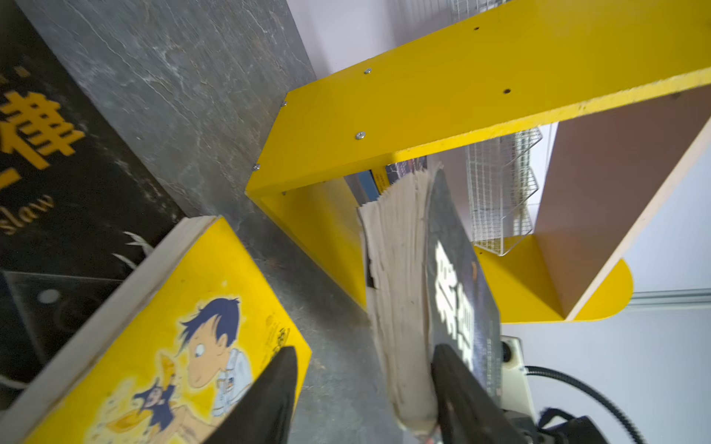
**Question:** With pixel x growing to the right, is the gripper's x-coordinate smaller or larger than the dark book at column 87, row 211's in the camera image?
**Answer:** larger

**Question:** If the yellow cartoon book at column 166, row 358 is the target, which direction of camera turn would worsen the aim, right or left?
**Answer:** right

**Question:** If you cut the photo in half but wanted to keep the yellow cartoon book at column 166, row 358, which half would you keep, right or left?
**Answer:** left

